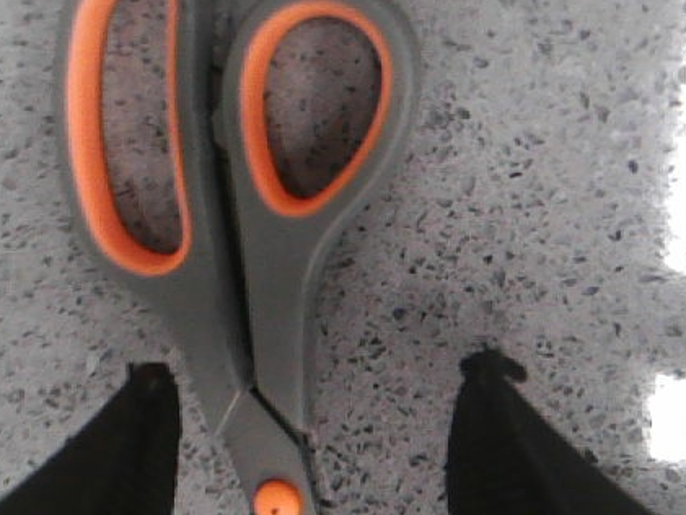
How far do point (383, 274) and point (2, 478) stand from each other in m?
0.108

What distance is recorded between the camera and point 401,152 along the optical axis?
15.8cm

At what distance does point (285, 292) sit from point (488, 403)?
7.3cm

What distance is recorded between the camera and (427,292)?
171 millimetres

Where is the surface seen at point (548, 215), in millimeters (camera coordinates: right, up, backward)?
(41, 8, -163)

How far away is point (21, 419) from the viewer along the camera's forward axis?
0.641ft

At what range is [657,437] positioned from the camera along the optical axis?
6.58 inches

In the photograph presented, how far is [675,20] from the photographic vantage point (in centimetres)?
15.1

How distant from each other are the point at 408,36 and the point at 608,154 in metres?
0.045

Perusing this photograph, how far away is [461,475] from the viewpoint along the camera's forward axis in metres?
0.112

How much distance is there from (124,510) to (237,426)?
9.2 cm

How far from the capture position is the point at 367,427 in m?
0.179

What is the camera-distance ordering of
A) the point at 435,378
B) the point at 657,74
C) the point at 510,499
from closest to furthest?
1. the point at 510,499
2. the point at 657,74
3. the point at 435,378

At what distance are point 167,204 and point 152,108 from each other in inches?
0.86

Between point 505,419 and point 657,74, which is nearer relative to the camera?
point 505,419

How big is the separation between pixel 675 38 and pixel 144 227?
0.384 feet

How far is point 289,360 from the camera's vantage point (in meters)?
0.172

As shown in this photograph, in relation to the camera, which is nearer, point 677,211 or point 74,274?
point 677,211

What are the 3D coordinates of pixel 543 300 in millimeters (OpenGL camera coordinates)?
(41, -9, -166)

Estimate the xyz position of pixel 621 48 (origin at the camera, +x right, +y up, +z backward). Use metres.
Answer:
(0.053, 0.040, -0.154)

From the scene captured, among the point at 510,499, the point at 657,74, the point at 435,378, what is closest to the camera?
the point at 510,499

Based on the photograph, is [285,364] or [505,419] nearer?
[505,419]

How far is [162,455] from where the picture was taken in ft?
0.341
